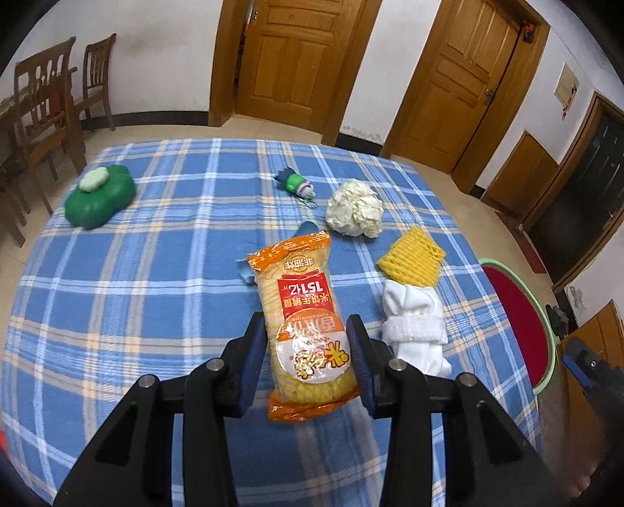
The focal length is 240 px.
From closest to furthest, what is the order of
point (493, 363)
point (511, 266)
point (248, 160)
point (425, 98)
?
point (493, 363)
point (248, 160)
point (511, 266)
point (425, 98)

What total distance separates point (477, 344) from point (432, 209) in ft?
0.689

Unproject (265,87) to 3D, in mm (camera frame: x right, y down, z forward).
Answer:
(-349, -1358, 1533)

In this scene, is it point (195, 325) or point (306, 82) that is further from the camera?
point (306, 82)

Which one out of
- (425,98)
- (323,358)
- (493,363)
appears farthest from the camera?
(425,98)

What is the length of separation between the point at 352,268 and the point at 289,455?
0.530 feet

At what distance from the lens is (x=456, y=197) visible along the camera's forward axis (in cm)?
170.0

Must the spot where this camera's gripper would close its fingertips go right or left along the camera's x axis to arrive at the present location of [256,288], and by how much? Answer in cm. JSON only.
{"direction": "left", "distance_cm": 4.0}

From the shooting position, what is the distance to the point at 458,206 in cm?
160.1

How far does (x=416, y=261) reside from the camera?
21.5 centimetres

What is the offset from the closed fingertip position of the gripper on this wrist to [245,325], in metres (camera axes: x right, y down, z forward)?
(-0.044, 0.012, 0.030)

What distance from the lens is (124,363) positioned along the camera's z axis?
0.385 ft

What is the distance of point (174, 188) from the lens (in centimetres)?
23.1

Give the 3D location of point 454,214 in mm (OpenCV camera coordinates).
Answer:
(1065, -323, 1497)

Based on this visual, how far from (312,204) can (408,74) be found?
1.611 m

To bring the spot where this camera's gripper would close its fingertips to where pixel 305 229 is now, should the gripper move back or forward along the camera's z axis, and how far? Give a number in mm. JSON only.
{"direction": "forward", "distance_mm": 71}

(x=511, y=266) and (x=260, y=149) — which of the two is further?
(x=511, y=266)

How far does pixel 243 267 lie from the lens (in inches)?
7.20

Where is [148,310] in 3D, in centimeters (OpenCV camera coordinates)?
(-12.0, 3.9, 14.6)

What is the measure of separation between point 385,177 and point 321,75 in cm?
160.3

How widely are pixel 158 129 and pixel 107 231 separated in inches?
71.96

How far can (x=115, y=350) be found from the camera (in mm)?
120

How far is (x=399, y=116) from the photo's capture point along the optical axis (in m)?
1.416

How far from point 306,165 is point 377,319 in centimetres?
22.7

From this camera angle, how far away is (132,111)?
1297 millimetres

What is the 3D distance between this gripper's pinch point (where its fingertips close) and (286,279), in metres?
0.027
